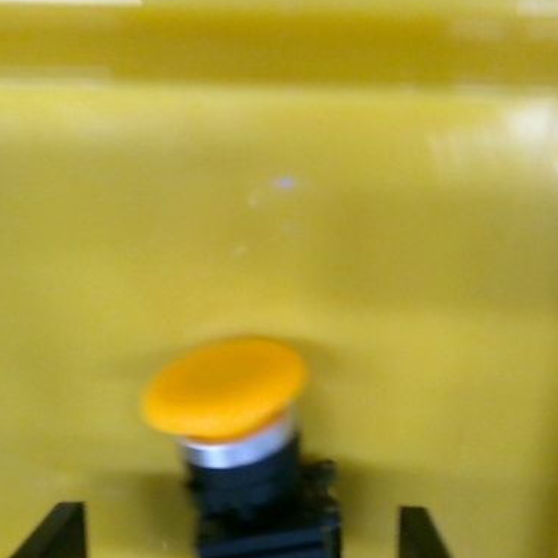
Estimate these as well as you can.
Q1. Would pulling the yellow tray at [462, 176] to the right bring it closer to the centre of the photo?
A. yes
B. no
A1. B. no

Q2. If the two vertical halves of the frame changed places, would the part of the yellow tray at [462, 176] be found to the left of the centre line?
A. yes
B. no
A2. A. yes

